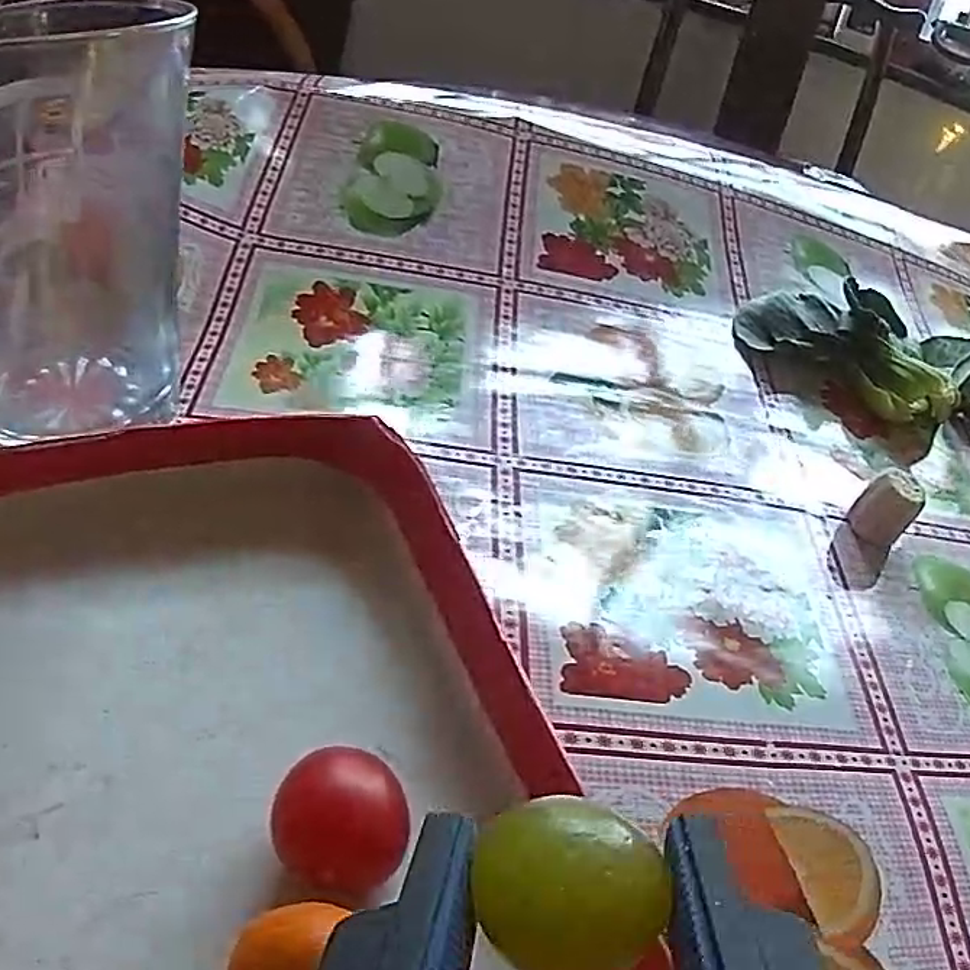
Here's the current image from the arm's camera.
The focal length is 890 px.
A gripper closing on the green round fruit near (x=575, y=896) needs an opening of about 3 cm.
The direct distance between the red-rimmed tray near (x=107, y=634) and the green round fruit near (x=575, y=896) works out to 17 cm.
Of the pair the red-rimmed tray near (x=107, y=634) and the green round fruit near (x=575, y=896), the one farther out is the red-rimmed tray.
